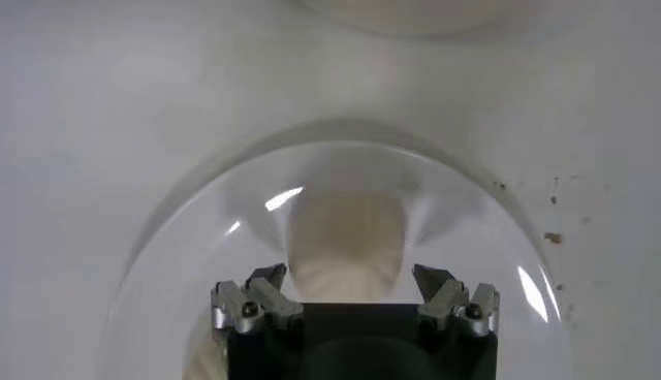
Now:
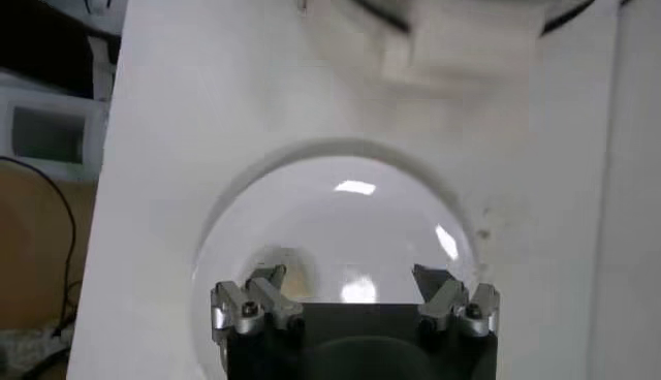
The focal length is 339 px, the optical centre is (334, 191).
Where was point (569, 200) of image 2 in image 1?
out of view
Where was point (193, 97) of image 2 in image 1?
[87, 87]
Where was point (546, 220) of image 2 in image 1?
[638, 215]
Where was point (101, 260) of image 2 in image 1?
out of view
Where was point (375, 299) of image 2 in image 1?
hidden
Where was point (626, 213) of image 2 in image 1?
out of view
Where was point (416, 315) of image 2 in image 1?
on the gripper
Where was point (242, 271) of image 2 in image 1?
[184, 345]
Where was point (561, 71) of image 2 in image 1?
out of view
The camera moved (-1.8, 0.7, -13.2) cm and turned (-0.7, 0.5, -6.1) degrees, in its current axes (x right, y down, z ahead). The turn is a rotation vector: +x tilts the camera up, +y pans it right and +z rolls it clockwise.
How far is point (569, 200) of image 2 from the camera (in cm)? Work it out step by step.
Match in image 1: out of view, so can't triangulate
Depth ≈ 40.2 cm
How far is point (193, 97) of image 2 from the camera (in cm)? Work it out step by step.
Match in image 1: (87, 87)
Lens distortion: small
Corrected for the turn = (87, 87) rotated by (0.7, -0.5, 6.1) degrees = (94, 56)
Parallax in x = 94 - 193 = -99 px
Pixels from centre = 94 - 334 = -240 px
Depth = (focal length · move right - pixels from centre · move ahead) / parallax = (339 · (-1.8) - (-240) · (-13.2)) / (-99) = (-610.2 - 3168) / (-99) = -3778.2 / (-99) = 38.2 cm
